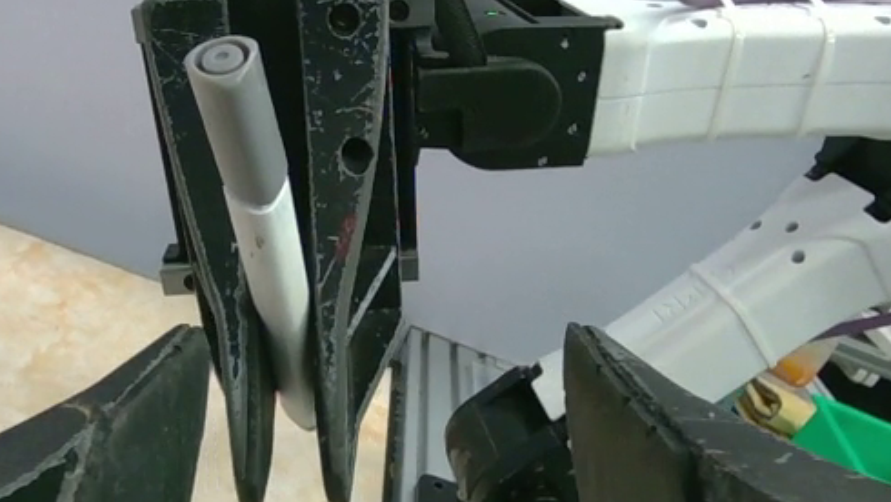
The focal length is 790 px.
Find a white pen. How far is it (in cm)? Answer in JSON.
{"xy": [226, 70], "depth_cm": 12.7}
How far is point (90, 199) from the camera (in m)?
0.738
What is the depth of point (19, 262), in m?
0.626
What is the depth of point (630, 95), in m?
0.310
